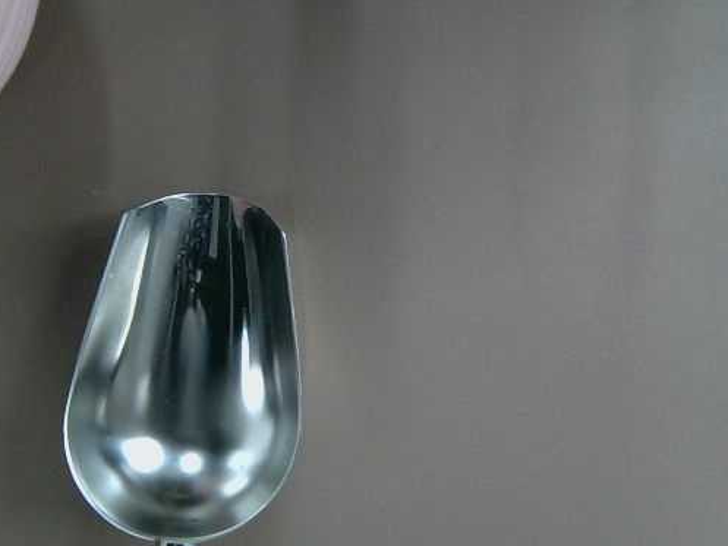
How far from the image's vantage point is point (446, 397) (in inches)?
12.82

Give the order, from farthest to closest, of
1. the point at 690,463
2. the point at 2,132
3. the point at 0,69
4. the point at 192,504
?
1. the point at 690,463
2. the point at 2,132
3. the point at 192,504
4. the point at 0,69

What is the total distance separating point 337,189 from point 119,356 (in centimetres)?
12.0

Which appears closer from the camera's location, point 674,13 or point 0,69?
point 0,69

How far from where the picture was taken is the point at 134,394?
28.8 centimetres

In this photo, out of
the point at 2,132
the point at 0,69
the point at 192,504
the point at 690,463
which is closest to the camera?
the point at 0,69

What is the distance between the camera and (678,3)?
309mm

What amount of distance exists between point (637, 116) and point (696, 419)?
152mm

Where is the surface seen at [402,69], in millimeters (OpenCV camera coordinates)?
(17, -92, 309)

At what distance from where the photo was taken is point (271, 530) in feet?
1.084

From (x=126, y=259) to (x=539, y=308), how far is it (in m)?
0.189

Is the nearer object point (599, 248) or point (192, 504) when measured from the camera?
point (192, 504)

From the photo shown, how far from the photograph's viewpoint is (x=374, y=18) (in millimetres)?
307

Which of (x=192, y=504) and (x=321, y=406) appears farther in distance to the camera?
(x=321, y=406)

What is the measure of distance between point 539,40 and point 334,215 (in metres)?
0.123

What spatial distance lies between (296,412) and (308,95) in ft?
0.463

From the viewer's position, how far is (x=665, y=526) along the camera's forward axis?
0.336 m

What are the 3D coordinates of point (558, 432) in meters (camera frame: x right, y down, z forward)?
(0.096, 0.079, 0.329)

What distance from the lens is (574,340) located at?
1.064ft

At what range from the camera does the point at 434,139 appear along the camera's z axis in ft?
1.026

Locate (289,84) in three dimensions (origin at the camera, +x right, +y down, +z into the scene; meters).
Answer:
(-0.033, -0.085, 0.309)

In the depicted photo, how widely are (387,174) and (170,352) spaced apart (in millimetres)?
124

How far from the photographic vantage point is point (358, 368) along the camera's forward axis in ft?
1.061
